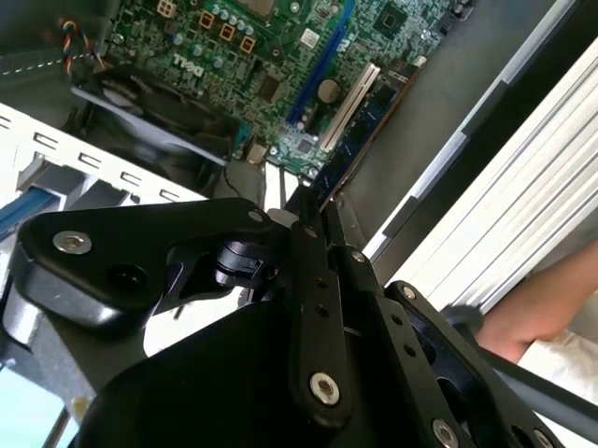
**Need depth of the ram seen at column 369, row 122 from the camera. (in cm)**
14.1 centimetres

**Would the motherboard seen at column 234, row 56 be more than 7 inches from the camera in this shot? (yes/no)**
yes

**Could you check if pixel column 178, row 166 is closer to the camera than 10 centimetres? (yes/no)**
no

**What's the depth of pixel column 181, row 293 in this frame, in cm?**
9.2 centimetres

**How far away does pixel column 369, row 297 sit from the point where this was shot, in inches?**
3.8 inches

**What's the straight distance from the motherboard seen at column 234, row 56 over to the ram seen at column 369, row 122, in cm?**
22.1 centimetres

